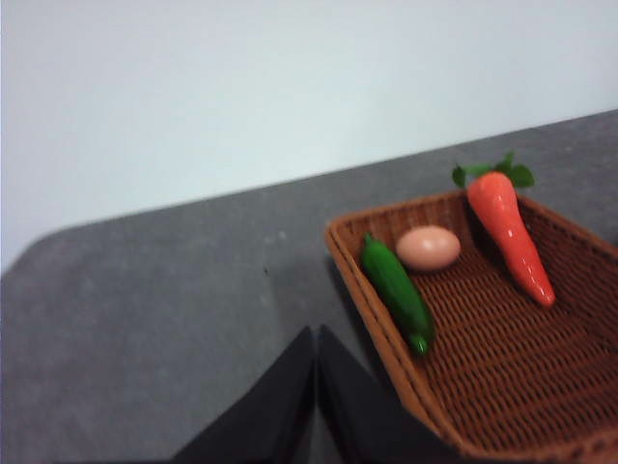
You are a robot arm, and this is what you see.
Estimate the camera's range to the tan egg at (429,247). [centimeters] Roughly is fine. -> Roughly 40 centimeters from the viewpoint.
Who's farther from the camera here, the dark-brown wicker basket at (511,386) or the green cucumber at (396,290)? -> The green cucumber is further.
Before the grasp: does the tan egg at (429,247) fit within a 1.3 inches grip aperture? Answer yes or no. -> no
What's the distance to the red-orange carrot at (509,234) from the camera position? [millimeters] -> About 389 millimeters from the camera.
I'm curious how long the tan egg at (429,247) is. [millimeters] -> It's about 61 millimeters long.
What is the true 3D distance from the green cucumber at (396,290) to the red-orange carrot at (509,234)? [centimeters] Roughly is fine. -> About 12 centimeters apart.
